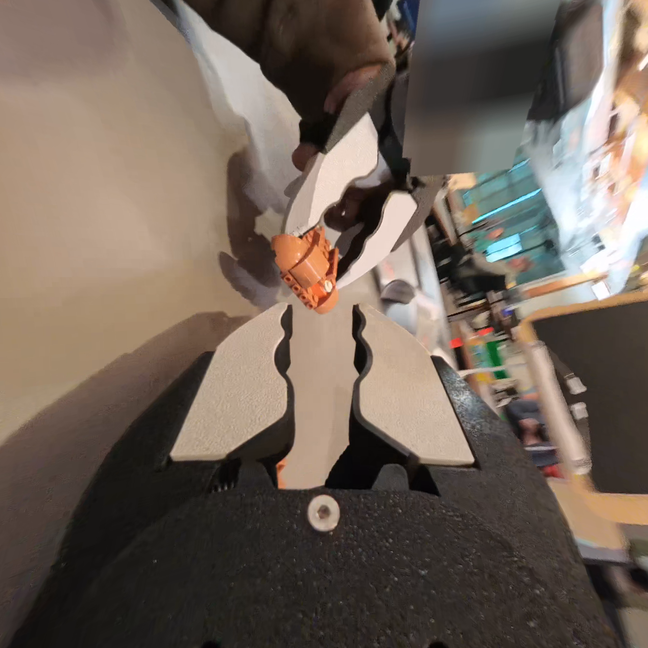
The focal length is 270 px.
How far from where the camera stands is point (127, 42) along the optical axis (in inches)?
7.03

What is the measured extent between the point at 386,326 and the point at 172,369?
111 mm

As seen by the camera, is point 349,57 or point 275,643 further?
point 349,57

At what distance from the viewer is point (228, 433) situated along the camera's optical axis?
6.7 cm

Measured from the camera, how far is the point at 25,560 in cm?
8.8

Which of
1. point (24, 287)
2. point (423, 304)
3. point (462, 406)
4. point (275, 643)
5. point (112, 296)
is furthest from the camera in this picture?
point (423, 304)

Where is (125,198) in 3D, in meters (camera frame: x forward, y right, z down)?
(0.147, -0.108, -0.068)

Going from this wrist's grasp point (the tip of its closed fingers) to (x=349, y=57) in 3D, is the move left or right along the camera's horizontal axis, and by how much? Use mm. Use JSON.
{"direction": "right", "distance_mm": 20}

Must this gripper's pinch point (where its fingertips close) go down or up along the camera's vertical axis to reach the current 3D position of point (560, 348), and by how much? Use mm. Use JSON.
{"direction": "down", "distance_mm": 53}

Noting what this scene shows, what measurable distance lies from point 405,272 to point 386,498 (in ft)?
1.739

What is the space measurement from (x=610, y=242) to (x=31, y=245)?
289.62 inches

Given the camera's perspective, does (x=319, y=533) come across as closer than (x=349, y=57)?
Yes

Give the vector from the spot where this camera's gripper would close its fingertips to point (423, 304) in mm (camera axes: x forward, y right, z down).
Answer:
(239, 140, -19)

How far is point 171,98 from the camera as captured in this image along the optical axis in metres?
0.194

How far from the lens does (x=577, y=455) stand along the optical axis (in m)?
0.426

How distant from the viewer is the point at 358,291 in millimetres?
346

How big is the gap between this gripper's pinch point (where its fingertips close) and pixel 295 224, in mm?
59

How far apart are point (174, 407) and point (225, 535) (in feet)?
0.126

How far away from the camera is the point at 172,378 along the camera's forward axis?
0.139 metres

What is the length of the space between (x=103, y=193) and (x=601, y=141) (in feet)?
24.244

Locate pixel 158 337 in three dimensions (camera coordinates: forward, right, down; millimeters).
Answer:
(140, -85, 7)

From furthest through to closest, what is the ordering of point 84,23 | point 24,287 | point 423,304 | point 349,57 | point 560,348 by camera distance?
point 560,348 → point 423,304 → point 349,57 → point 84,23 → point 24,287

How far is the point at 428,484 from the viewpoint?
6.1cm

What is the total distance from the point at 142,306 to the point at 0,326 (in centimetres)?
4.8

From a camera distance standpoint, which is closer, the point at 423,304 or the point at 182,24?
the point at 182,24

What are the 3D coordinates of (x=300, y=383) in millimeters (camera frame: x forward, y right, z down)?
(213, -19, 47)

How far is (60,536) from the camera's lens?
9.5cm
